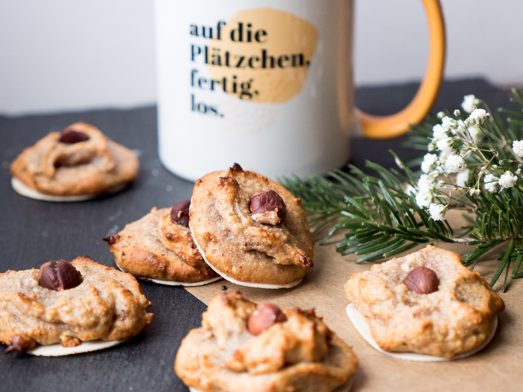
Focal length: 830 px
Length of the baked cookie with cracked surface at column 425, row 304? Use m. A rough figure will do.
0.05 meters.
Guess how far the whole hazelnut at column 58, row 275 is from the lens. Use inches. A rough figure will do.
11 inches.
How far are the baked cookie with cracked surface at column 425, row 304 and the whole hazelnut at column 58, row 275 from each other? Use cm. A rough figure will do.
12 centimeters.
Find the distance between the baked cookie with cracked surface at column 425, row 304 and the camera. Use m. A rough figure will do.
0.26 meters.
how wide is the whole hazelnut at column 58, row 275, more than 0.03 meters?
No.
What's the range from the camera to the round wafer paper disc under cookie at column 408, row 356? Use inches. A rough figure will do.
10 inches.
